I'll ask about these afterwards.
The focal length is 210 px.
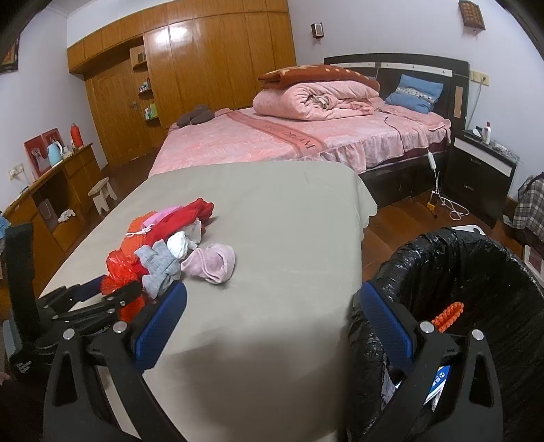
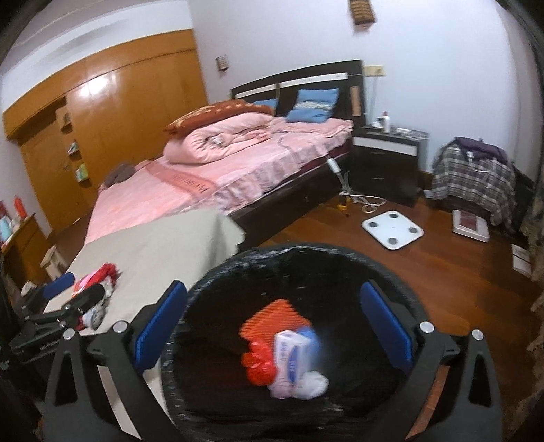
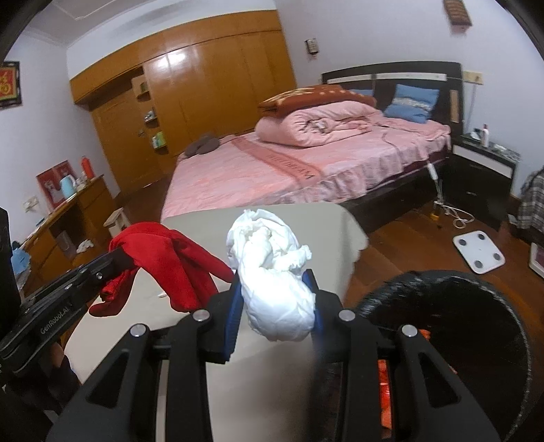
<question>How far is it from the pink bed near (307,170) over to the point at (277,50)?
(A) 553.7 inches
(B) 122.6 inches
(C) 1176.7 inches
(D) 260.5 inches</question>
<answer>(B)</answer>
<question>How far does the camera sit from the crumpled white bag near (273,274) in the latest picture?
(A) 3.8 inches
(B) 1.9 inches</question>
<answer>(A)</answer>
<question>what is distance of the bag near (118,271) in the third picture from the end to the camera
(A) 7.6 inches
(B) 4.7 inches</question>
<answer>(A)</answer>
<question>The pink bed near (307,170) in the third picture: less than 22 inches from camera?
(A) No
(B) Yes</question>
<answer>(A)</answer>
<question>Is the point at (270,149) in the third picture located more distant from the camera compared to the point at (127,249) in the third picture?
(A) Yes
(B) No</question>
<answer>(A)</answer>
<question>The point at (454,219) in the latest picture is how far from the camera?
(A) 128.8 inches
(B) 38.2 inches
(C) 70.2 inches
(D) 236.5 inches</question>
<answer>(B)</answer>
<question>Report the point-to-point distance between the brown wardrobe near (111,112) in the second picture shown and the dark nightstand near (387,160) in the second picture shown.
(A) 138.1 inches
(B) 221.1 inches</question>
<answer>(A)</answer>
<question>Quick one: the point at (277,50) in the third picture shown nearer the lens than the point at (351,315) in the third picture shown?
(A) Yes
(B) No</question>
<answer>(B)</answer>
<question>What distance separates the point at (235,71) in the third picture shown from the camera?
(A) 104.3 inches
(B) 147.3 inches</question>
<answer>(A)</answer>
